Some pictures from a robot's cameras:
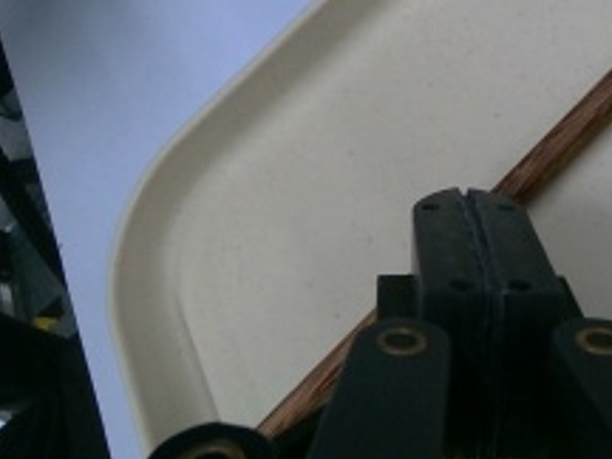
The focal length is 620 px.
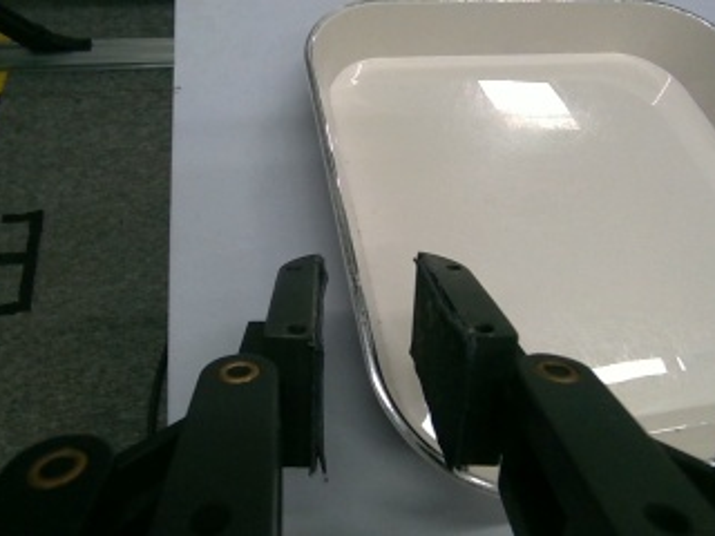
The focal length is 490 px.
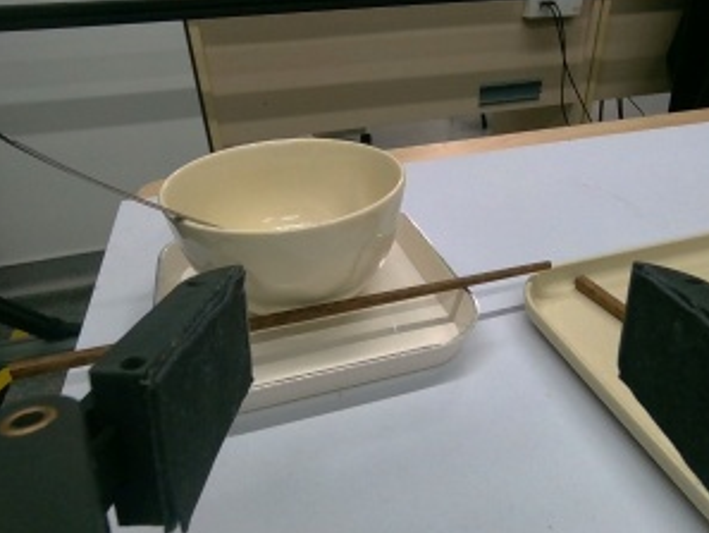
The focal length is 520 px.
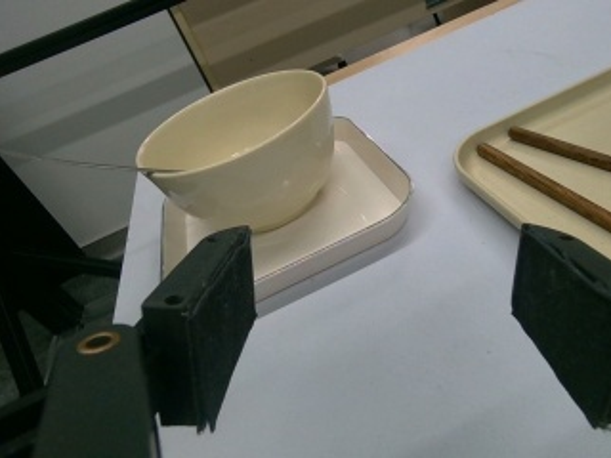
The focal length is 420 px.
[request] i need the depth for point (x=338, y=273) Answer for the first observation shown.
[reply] It's 0.129 meters away.
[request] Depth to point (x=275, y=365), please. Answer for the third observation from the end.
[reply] The camera is 0.069 meters from point (x=275, y=365).
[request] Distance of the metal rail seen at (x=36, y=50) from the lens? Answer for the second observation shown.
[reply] It's about 0.975 meters away.
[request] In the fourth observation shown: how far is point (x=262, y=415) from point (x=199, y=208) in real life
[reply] About 0.114 meters, straight-line.
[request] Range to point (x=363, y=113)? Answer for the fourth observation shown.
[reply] It's roughly 0.353 meters from the lens.
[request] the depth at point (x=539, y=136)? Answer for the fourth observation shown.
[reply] Approximately 0.230 meters.
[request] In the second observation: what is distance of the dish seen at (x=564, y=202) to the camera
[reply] 0.153 meters from the camera.
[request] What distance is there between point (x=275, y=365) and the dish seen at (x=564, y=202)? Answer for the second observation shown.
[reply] Somewhere around 0.117 meters.
